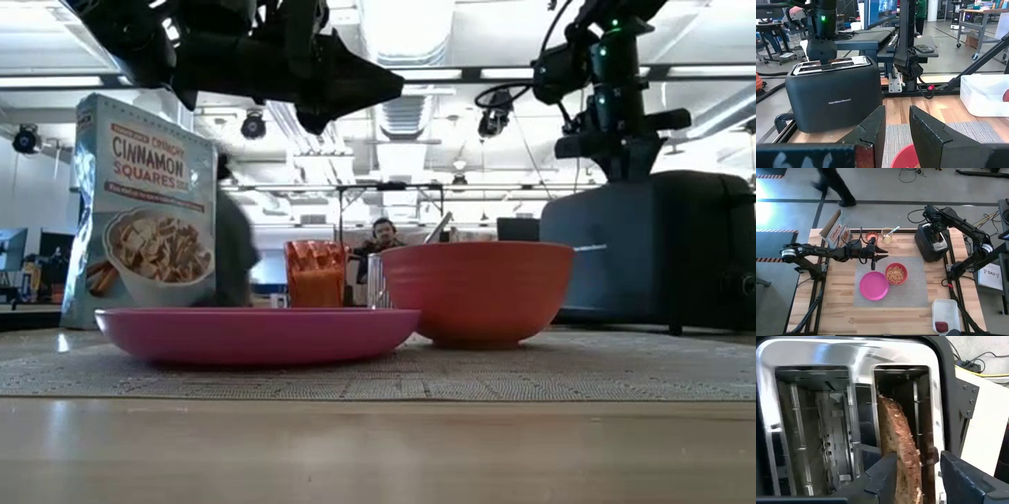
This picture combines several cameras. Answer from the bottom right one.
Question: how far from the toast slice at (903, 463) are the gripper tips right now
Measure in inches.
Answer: 0.5 inches.

